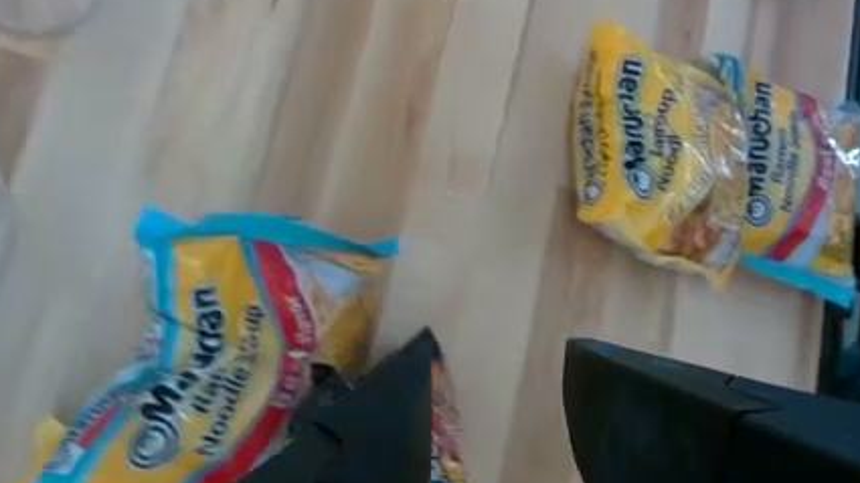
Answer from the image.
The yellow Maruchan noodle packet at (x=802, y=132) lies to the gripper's right.
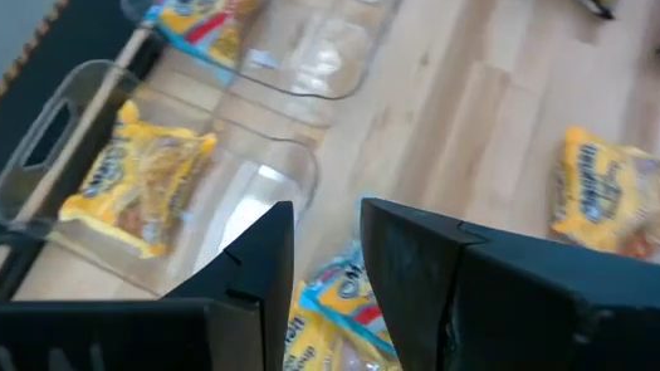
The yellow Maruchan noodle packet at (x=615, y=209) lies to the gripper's right.
